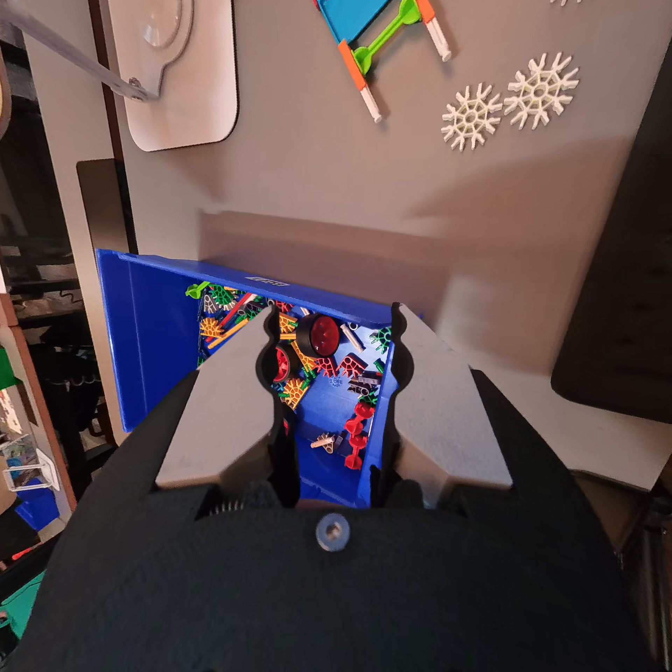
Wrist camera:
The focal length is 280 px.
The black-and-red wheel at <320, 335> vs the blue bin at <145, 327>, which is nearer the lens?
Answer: black-and-red wheel
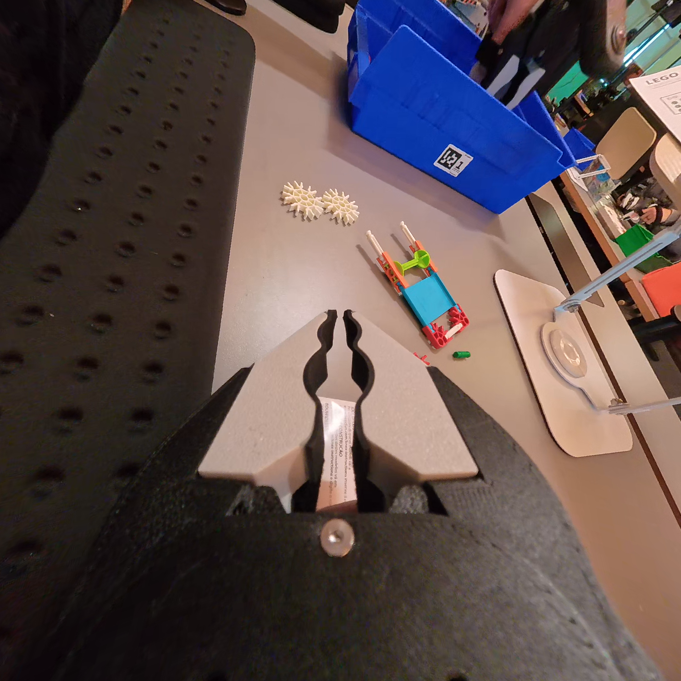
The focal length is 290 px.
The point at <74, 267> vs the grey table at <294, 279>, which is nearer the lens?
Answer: point at <74, 267>
